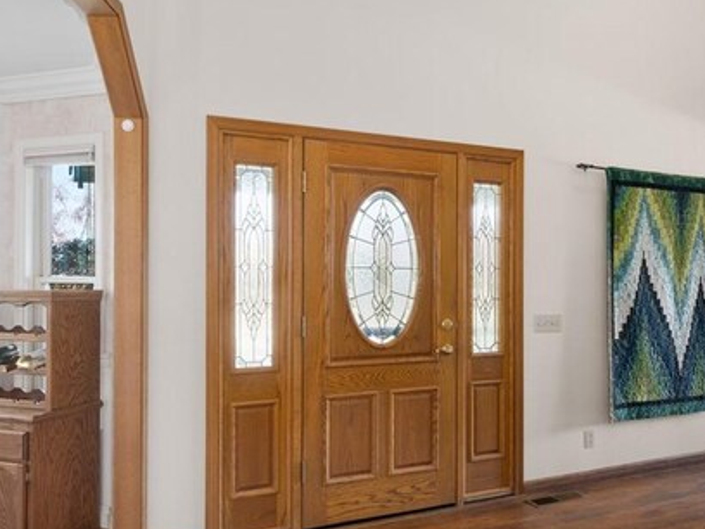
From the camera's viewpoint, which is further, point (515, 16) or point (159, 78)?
point (515, 16)

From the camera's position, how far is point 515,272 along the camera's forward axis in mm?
3985

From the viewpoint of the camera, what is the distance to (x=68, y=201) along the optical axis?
409 centimetres

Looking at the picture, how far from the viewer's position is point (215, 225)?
10.8ft

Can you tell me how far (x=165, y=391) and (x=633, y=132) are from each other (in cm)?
351

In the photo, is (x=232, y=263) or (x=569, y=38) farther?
(x=569, y=38)

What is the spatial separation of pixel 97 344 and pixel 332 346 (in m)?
1.34

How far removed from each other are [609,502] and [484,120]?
248 centimetres

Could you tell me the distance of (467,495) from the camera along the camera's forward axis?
3814mm

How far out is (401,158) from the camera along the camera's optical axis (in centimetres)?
371

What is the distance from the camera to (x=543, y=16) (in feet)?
13.6

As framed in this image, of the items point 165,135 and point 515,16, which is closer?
point 165,135

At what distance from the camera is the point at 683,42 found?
4644mm

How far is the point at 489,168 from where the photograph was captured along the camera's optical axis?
3947mm

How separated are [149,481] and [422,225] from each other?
1.97 meters

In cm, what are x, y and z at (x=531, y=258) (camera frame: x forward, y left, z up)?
(407, -116, 4)

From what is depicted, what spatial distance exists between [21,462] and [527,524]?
8.74ft

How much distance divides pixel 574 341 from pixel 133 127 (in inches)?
116

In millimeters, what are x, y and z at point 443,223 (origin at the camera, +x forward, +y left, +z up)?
(3794, -545, 241)

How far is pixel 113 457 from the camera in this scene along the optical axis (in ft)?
10.1

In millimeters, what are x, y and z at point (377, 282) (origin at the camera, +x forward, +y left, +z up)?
(3671, -149, -105)
